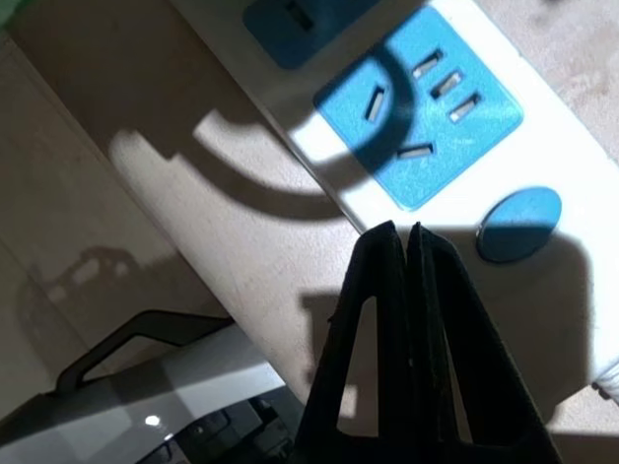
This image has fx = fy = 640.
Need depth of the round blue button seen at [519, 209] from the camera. The depth is 13.2 cm.
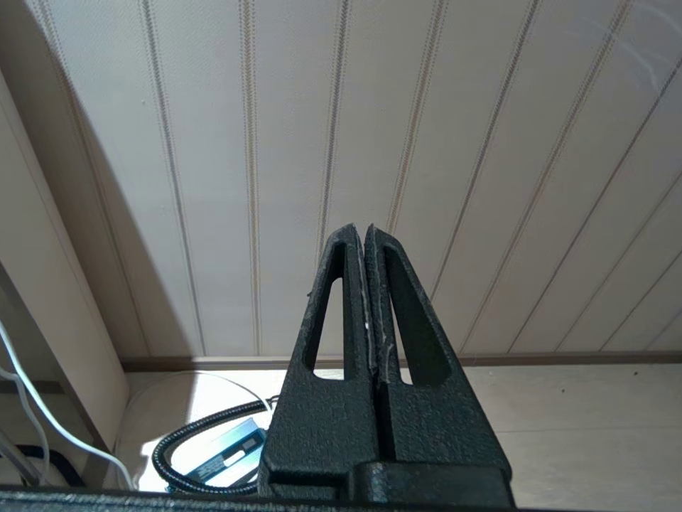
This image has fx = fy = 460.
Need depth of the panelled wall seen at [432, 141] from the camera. The depth is 78.3 cm.
